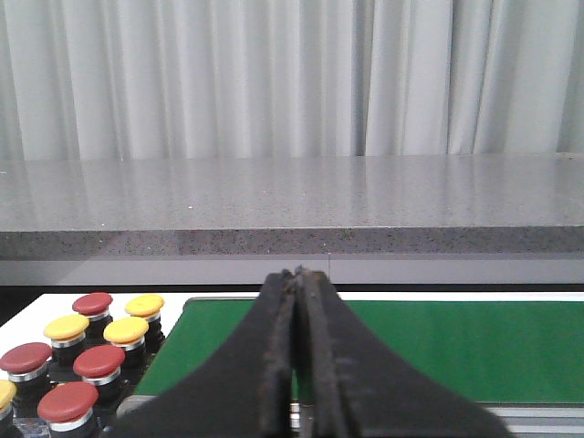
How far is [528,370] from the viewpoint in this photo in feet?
1.121

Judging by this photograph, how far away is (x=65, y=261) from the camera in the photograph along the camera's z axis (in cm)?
64.6

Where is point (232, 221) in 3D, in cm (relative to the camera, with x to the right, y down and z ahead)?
(-8.9, 3.3, 65.6)

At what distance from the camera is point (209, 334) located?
0.409 meters

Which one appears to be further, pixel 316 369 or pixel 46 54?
pixel 46 54

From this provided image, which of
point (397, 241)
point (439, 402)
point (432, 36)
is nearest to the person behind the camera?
point (439, 402)

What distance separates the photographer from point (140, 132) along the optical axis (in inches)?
48.29

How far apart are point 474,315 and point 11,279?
62.8cm

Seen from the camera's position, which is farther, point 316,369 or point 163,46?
point 163,46

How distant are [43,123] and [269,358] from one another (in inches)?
53.93

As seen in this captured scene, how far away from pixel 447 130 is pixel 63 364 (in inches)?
44.17

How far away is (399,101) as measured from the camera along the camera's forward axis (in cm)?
126.3

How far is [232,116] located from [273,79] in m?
0.154

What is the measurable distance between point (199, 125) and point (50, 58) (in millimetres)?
431

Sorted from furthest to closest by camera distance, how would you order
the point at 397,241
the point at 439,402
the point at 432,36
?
the point at 432,36 > the point at 397,241 > the point at 439,402

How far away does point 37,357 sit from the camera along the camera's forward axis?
0.369m

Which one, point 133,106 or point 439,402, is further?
point 133,106

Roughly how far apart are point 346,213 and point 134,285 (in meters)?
0.329

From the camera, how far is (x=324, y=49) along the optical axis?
1241 mm

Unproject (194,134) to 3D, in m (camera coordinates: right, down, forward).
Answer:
(-0.269, -0.176, 1.230)

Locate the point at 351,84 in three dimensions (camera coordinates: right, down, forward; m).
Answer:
(0.161, -0.312, 1.224)

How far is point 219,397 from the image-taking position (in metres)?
0.062

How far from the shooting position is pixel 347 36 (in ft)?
3.919
